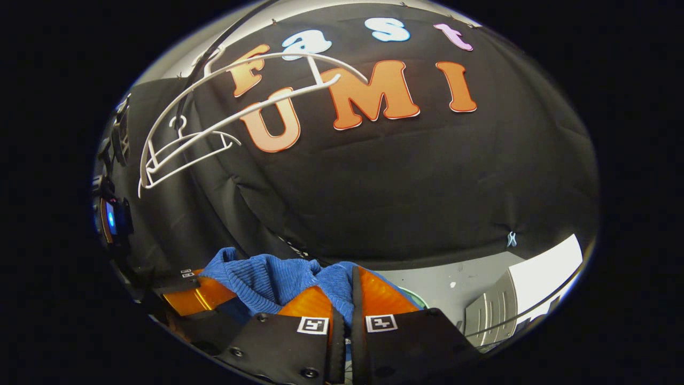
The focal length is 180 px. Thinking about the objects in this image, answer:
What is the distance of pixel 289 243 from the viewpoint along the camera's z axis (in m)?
1.156

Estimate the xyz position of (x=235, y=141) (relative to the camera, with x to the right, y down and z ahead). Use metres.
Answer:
(-0.552, -0.319, 0.712)

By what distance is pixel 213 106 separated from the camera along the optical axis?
0.567 metres

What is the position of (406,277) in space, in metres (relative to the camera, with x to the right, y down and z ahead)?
(0.512, 0.735, 1.174)

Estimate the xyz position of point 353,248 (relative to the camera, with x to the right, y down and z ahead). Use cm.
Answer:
(7.5, 41.3, 115.8)

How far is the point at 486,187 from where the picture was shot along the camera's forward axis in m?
0.765

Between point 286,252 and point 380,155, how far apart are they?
930 mm

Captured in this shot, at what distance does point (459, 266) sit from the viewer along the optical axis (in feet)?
3.599

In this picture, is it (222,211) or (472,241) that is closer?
(222,211)

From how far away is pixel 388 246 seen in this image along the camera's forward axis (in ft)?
3.620

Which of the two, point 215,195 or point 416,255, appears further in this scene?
point 416,255

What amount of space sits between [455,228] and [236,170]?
1411mm

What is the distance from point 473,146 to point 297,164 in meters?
0.910

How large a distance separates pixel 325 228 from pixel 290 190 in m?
0.357

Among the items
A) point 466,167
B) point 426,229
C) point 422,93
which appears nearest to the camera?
point 422,93

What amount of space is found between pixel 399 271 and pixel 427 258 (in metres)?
0.262

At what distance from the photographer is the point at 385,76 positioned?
54.5 cm

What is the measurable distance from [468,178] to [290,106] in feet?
3.260

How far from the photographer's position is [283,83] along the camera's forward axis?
0.568 m

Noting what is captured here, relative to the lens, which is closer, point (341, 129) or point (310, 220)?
point (341, 129)

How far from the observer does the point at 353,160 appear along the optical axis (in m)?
0.780

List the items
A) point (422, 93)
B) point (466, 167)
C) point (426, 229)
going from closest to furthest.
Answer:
1. point (422, 93)
2. point (466, 167)
3. point (426, 229)

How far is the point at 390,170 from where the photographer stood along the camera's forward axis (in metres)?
0.786
